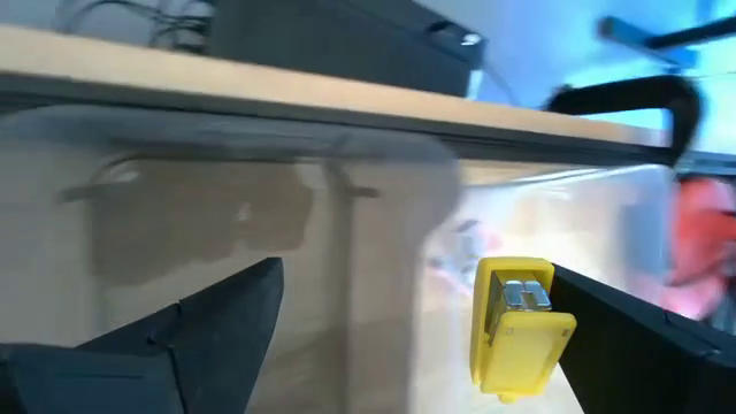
The distance between the camera and the yellow stapler at column 520, row 326 comes out to 9 centimetres.
Measured from the camera, the farther of the point at column 506, row 206 and the point at column 304, row 313 is the point at column 506, row 206.
The point at column 258, row 350 lies at roughly 9 centimetres from the camera.
